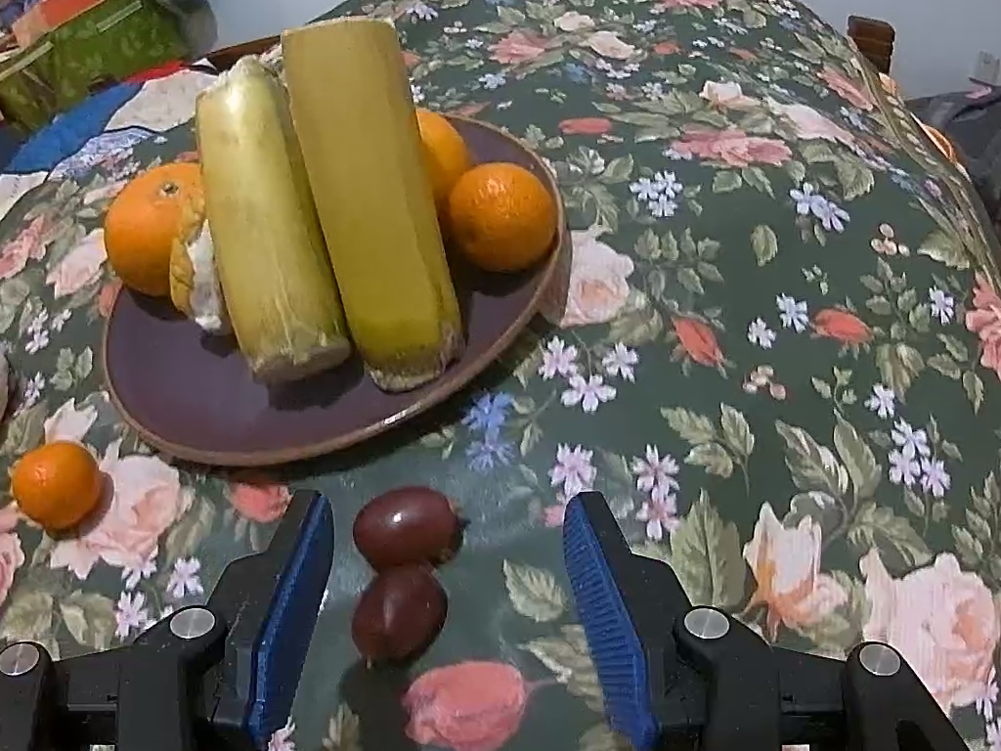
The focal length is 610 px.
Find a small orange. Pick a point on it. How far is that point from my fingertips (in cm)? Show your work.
Where the fingertips would meet: pixel (449, 529), depth ~ 12.9 cm
Small orange: pixel (501, 214), depth ~ 18.5 cm
Ahead = object depth - fingertip depth = 18.5 - 12.9 = 5.6 cm
Right of the fingertips ~ 1.7 cm
Down from the fingertips ~ -8.3 cm
Distance = sqrt(ahead**2 + right**2 + down**2) = sqrt(5.6**2 + 1.7**2 + (-8.3)**2) = 10.2 cm
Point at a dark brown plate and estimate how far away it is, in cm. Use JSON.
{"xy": [181, 386], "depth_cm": 21.3}
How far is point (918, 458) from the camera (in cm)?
14.9
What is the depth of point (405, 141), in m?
0.161
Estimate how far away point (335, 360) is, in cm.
18.8
